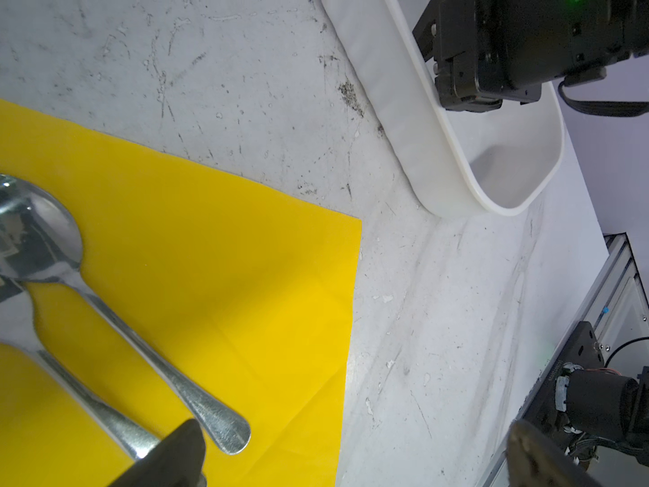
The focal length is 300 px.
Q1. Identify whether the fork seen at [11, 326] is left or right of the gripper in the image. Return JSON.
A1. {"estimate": "left"}

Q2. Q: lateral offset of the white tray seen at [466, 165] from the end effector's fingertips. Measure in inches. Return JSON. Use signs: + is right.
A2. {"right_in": 2.9}

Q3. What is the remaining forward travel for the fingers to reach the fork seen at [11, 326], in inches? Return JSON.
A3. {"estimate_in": 1.8}

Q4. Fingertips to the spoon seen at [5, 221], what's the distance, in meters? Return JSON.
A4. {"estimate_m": 0.160}

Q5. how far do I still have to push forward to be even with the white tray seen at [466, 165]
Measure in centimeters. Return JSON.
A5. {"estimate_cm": 14.4}

